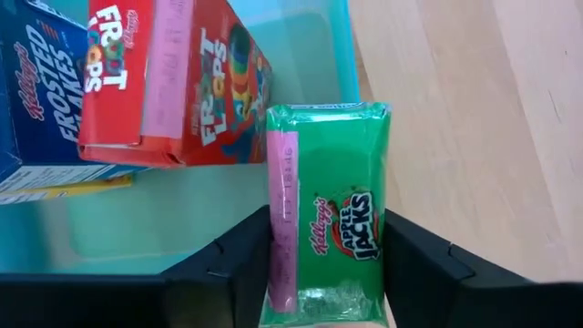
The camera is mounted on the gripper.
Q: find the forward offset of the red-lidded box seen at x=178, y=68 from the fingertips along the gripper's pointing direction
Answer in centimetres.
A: Still 0.6 cm.
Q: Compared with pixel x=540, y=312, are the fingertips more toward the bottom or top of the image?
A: The fingertips are closer to the top edge than pixel x=540, y=312.
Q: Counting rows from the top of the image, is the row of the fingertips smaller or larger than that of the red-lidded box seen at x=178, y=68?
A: The row number is larger for the fingertips.
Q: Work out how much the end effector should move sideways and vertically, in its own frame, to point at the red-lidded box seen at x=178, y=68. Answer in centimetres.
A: Move the gripper 4.8 cm to the left and 5.3 cm up.
